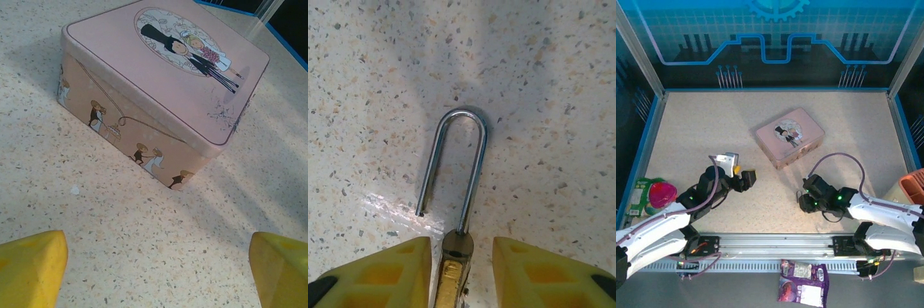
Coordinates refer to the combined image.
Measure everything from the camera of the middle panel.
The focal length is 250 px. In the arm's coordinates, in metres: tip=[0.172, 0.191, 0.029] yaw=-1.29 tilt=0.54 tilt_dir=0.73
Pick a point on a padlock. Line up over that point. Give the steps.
Padlock: pixel (456, 256)
Going straight down, the gripper lands at: (471, 237)
Error right in the picture ≈ -0.005 m
Error up in the picture ≈ -0.005 m
Picture right, in the arm's axes = (cos(yaw), sin(yaw)) = (cos(-1.29), sin(-1.29)) = (0.277, -0.961)
Picture up, in the arm's axes = (-sin(yaw), cos(yaw)) = (0.961, 0.277)
Move = error right × picture right + error up × picture up = -0.005 × (0.277, -0.961) + (-0.005) × (0.961, 0.277) = (-0.006, 0.003) m
New position = tip + move = (0.172, 0.191) + (-0.006, 0.003) = (0.166, 0.194) m
Length of the move = √((-0.006)² + 0.003²) = 0.007 m
Lined up before moving (within 0.02 m)? 0.007 < 0.02, so yes
